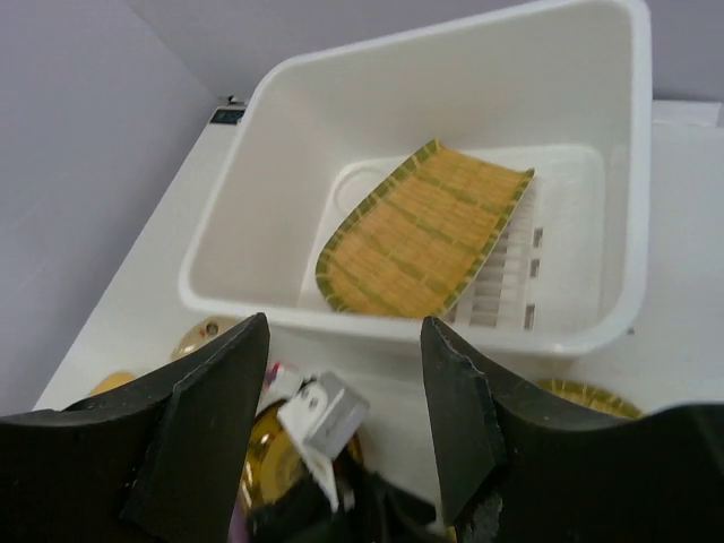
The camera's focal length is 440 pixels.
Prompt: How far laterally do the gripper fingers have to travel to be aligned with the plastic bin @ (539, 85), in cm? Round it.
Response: 16 centimeters to the right

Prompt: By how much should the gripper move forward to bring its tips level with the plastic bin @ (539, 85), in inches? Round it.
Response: around 12 inches

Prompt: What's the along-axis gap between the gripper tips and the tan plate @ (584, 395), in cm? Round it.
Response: around 7 centimeters

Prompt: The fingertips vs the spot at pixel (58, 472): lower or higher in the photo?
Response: higher

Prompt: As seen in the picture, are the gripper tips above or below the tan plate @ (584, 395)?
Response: above

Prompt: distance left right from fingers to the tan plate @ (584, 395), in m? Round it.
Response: 0.18 meters to the right

